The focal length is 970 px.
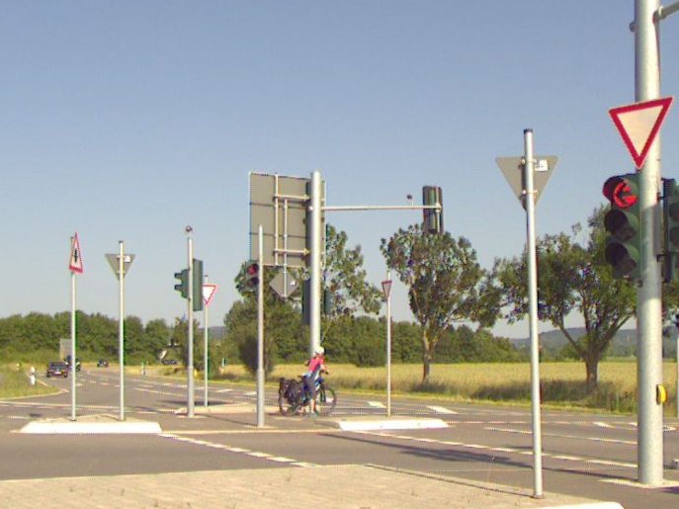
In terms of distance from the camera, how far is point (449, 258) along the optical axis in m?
57.4

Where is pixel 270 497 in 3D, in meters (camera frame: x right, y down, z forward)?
(-0.59, 1.96, 8.02)

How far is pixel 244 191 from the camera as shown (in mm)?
24954

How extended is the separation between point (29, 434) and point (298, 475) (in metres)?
6.52

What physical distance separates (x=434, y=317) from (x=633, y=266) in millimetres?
48291

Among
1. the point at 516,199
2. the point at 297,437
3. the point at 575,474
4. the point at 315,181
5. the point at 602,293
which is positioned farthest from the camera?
the point at 602,293

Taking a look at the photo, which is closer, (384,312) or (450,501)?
(450,501)

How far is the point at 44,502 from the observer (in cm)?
748

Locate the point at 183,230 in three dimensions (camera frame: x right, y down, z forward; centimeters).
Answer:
(-363, -52, 2248)

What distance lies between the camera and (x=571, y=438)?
16.3 m

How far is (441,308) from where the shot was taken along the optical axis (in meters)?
58.7

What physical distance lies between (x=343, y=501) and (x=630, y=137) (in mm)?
5872

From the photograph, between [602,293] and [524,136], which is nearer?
[524,136]

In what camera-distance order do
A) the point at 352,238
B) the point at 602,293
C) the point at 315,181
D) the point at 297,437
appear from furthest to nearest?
the point at 352,238 > the point at 602,293 > the point at 315,181 > the point at 297,437

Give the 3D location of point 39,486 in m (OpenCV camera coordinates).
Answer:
(-2.67, 1.98, 8.39)

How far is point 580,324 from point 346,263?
26426 mm

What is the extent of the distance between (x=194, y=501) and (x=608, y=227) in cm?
589

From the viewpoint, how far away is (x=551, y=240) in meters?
48.6

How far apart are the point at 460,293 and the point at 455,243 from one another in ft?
12.0

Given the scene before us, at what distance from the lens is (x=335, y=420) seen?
1978cm

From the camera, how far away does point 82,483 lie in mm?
8627

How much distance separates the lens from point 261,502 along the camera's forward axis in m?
7.68
